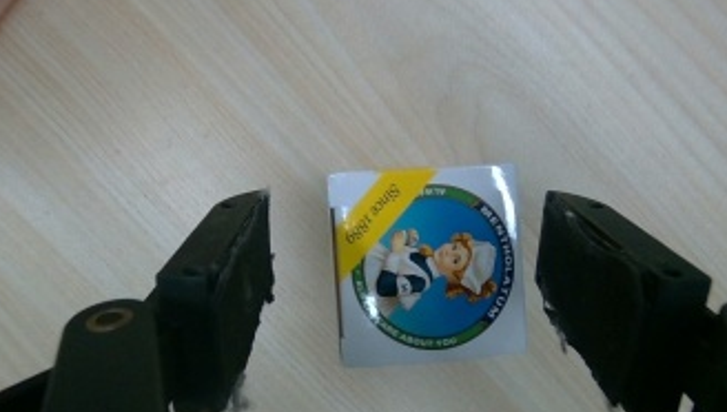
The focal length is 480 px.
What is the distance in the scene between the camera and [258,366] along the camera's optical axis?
176 mm

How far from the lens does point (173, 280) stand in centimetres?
6.9

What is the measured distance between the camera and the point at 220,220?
0.09 metres

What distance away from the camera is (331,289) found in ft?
0.58

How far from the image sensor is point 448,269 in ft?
0.55

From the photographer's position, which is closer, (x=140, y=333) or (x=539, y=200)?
(x=140, y=333)

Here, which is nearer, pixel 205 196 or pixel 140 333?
pixel 140 333

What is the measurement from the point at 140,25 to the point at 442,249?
0.13 meters

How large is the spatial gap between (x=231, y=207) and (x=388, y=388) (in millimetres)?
113

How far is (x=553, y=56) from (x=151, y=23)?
143mm

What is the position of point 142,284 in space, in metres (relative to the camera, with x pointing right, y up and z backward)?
(-0.079, -0.028, -0.173)

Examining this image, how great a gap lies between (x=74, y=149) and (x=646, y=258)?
176 millimetres

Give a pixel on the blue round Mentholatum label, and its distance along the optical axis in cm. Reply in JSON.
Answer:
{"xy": [426, 262], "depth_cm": 16.8}

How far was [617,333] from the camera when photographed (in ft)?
0.25

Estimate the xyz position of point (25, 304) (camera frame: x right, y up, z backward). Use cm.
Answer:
(-12.1, -3.5, -17.2)

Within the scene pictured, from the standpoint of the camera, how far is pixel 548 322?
17.9cm

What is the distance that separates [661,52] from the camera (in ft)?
0.57
